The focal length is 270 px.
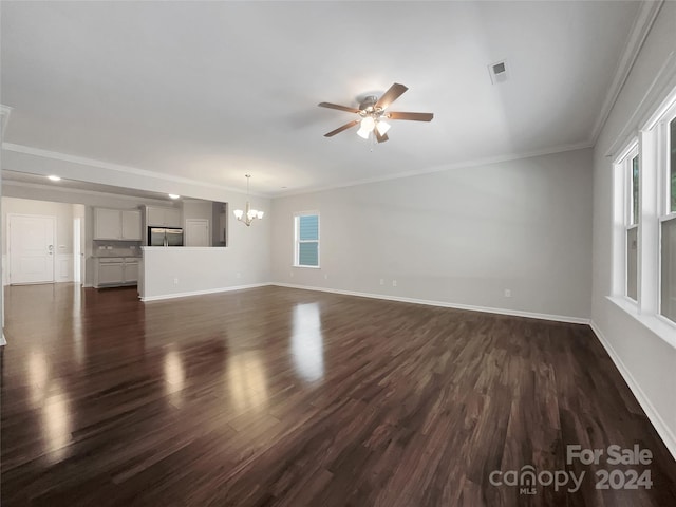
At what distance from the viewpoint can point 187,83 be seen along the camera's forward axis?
257 centimetres

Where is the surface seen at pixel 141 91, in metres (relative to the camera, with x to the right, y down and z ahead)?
(-1.97, -1.62, 2.68)

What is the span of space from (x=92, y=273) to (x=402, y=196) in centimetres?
878

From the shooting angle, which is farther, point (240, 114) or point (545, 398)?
point (240, 114)

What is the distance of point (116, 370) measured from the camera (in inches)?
98.0

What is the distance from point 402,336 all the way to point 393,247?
269 centimetres

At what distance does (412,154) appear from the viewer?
15.0 ft

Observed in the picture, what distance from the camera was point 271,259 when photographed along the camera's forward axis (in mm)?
8297

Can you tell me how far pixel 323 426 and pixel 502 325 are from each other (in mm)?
3349

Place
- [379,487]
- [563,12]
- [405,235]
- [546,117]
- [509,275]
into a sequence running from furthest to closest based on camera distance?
[405,235] > [509,275] > [546,117] > [563,12] > [379,487]

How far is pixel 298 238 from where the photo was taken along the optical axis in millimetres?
7797

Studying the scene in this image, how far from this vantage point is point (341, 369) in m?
2.54

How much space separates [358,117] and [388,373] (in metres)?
2.79

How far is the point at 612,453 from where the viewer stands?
151 centimetres

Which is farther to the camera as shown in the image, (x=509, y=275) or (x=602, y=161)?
(x=509, y=275)

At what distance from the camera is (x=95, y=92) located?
8.85 feet

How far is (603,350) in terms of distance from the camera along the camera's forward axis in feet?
9.83

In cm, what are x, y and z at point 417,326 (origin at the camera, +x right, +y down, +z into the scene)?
(116, 107, 390)

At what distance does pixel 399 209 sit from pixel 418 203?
1.40ft

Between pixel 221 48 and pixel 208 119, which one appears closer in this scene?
pixel 221 48

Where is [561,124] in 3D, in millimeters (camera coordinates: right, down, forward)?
(2821, -1634, 3383)

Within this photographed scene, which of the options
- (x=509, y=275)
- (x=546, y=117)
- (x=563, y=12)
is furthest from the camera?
(x=509, y=275)

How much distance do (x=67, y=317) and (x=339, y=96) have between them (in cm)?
540
